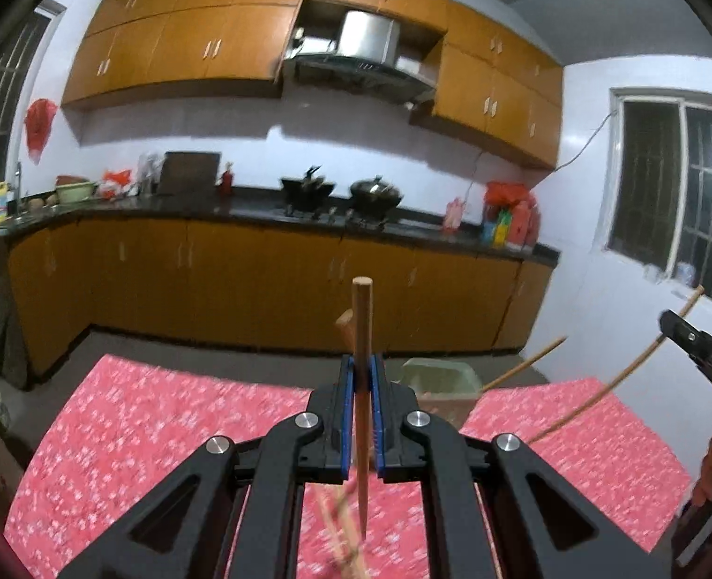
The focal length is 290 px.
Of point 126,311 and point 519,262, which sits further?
point 519,262

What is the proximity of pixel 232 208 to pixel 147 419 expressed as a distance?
1.23m

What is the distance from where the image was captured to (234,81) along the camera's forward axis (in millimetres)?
1171

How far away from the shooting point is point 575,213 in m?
1.54

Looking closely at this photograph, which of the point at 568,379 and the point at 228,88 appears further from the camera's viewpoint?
the point at 568,379

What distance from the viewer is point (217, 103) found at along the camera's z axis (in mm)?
1433

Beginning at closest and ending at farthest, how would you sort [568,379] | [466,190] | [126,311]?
1. [126,311]
2. [568,379]
3. [466,190]

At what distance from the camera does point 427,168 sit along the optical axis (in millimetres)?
1875

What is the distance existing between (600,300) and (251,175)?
2.36m

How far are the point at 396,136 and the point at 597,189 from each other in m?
1.44

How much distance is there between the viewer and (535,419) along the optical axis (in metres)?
0.45

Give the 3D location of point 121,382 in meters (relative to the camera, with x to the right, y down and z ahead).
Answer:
(-0.384, 0.151, 0.338)

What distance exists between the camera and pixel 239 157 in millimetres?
1603

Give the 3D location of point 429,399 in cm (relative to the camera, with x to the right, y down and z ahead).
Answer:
(7.6, 11.5, 28.0)

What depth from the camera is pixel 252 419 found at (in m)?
0.37

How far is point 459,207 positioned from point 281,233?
129.1 cm

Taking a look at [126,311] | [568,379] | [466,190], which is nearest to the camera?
[126,311]

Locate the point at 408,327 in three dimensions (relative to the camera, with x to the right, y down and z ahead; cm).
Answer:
(30.0, 21.5, 163.3)

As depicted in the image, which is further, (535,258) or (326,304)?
(535,258)

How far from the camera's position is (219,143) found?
1.54 meters

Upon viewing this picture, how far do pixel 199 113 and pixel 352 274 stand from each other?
1.47m

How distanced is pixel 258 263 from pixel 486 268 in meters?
1.27

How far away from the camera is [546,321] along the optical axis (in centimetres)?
177.5
